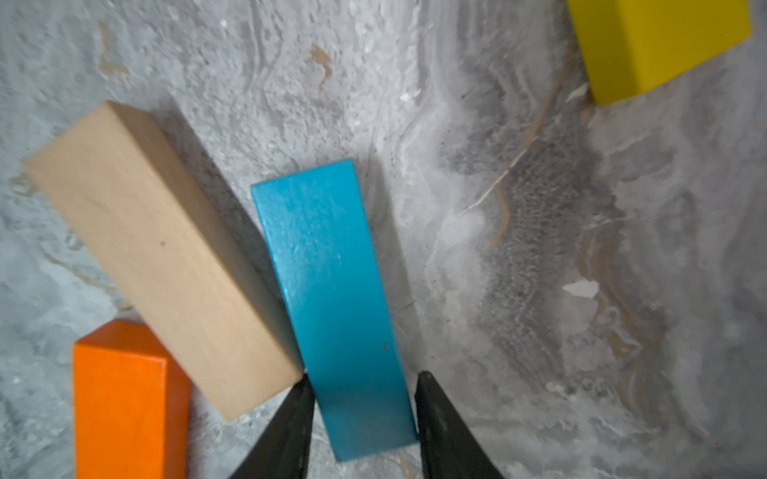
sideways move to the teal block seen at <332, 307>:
0.4 inches left
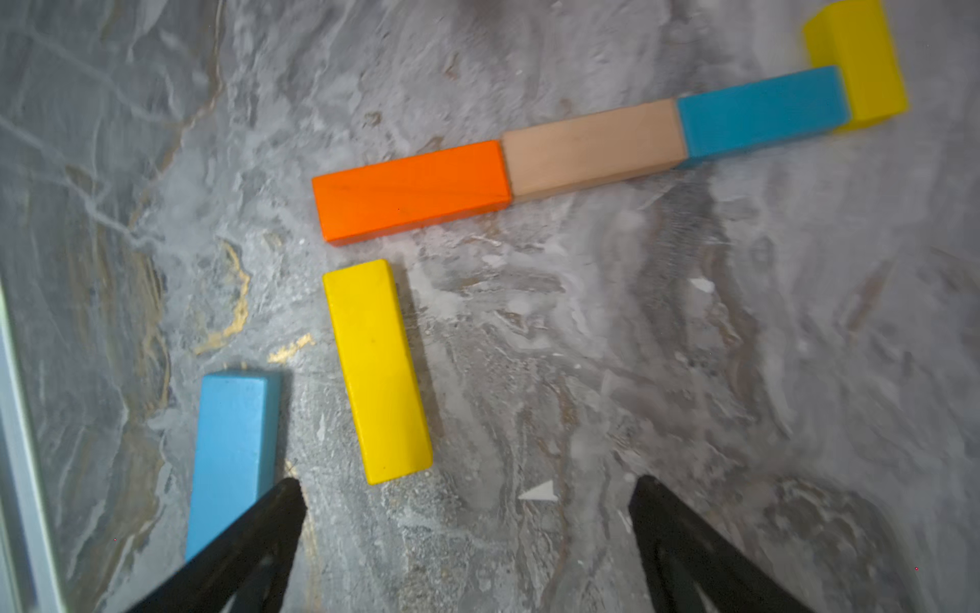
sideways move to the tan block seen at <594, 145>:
2.3 inches right
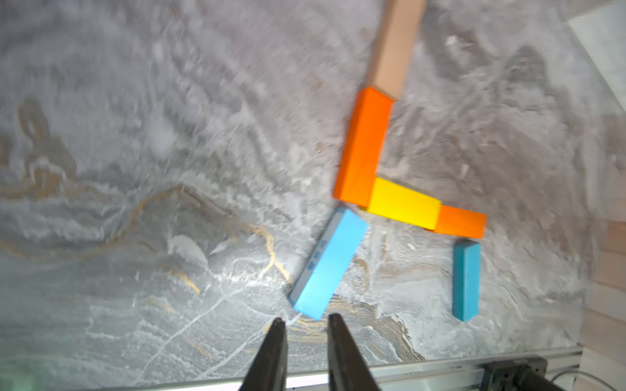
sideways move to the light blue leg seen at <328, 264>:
0.7 inches right
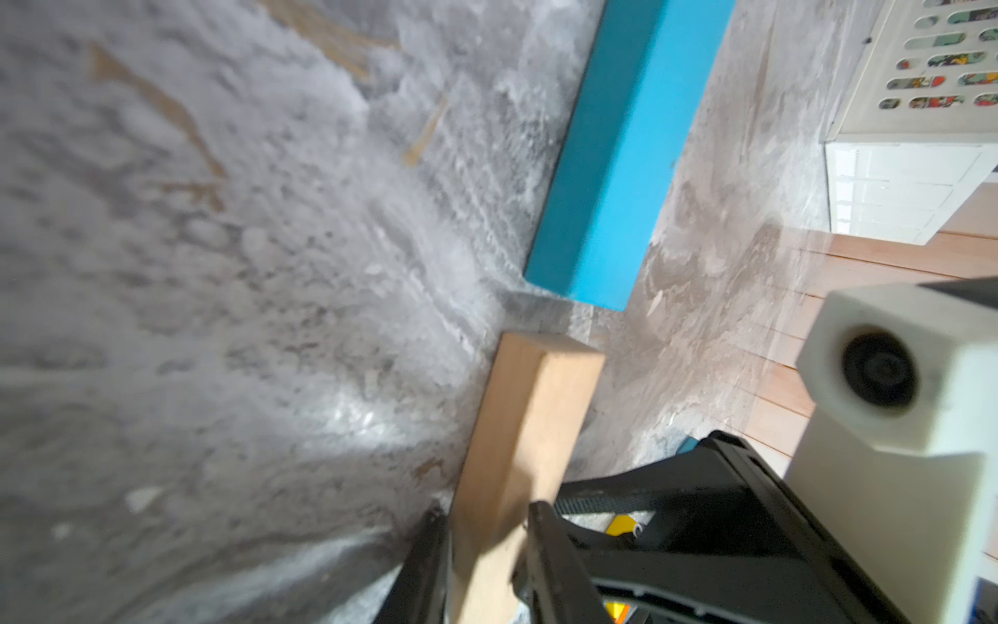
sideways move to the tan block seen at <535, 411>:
0.4 inches right
